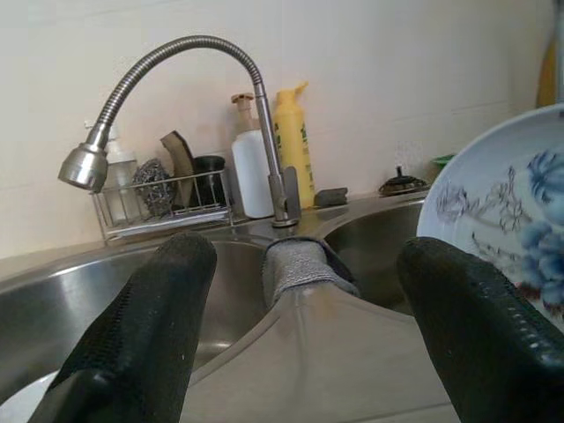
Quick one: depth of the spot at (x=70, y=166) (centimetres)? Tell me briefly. About 33.3 centimetres.
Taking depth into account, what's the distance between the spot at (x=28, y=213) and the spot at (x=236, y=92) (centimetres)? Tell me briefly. Looks like 38.8 centimetres.
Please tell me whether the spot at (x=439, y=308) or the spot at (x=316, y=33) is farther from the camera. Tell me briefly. Looks like the spot at (x=316, y=33).
